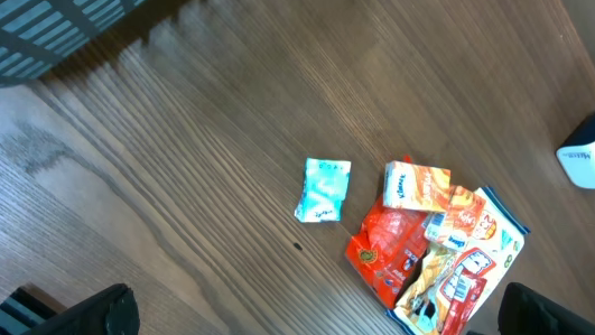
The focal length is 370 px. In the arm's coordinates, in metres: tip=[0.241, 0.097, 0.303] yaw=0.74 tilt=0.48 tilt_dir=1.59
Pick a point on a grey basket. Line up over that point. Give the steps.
Grey basket: pixel (33, 12)
Where the gripper would land: (223, 177)
Offset right in the picture ≈ -0.113 m
Offset up in the picture ≈ 0.113 m
Picture right, in the arm's axes = (cos(yaw), sin(yaw)) = (cos(0.74), sin(0.74)) = (0.738, 0.674)
Picture up, in the arm's axes = (-sin(yaw), cos(yaw)) = (-0.674, 0.738)
Move = offset right × picture right + offset up × picture up = -0.113 × (0.738, 0.674) + 0.113 × (-0.674, 0.738) = (-0.160, 0.007) m
Goal = tip + move = (0.241, 0.097) + (-0.160, 0.007) = (0.081, 0.104) m
Distance to move = √((-0.160)² + 0.007²) = 0.160 m
Lined up already (within 0.02 m)? 0.160 ≥ 0.02, so no
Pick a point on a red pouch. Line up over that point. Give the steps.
Red pouch: pixel (387, 248)
Where the gripper would land: (223, 177)
Offset right in the picture ≈ 0.186 m
Offset up in the picture ≈ -0.086 m
Picture right, in the arm's axes = (cos(yaw), sin(yaw)) = (cos(0.74), sin(0.74)) = (0.738, 0.674)
Picture up, in the arm's axes = (-sin(yaw), cos(yaw)) = (-0.674, 0.738)
Move = offset right × picture right + offset up × picture up = 0.186 × (0.738, 0.674) + (-0.086) × (-0.674, 0.738) = (0.195, 0.062) m
Goal = tip + move = (0.241, 0.097) + (0.195, 0.062) = (0.436, 0.159) m
Distance to move = √(0.195² + 0.062²) = 0.205 m
Lined up already (within 0.02 m)? 0.205 ≥ 0.02, so no
